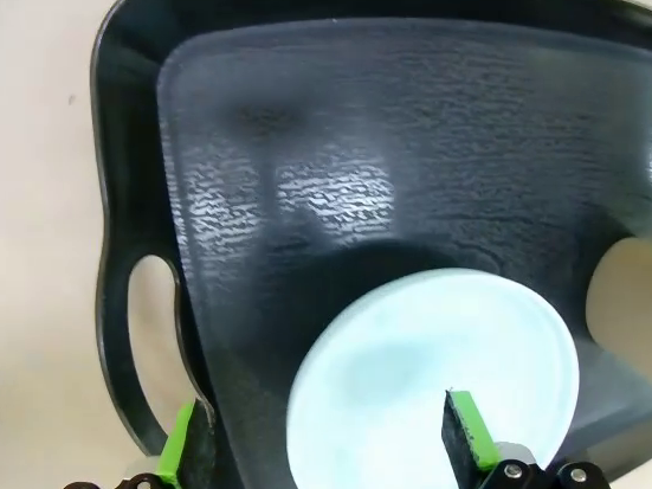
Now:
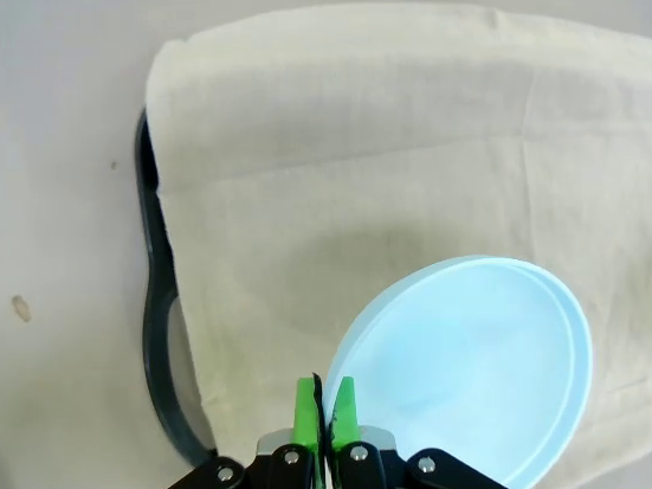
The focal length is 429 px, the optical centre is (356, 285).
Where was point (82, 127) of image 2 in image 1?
[36, 56]
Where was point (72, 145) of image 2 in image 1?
[24, 78]
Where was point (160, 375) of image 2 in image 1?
[119, 363]
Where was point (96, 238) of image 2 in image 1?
[47, 189]
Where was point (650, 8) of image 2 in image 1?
out of view
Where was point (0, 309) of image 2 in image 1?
out of view
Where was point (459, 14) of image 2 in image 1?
out of view
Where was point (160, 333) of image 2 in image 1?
[118, 307]
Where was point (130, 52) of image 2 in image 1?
out of view
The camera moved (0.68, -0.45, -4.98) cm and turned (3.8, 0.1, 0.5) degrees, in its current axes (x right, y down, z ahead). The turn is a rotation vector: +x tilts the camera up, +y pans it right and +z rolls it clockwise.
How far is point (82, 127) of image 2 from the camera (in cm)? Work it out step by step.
In image 1: (36, 56)
Lens distortion: too large to triangulate
Depth ≈ 18.1 cm
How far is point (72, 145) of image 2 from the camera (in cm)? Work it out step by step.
In image 1: (24, 78)
Lens distortion: too large to triangulate
Depth ≈ 18.2 cm
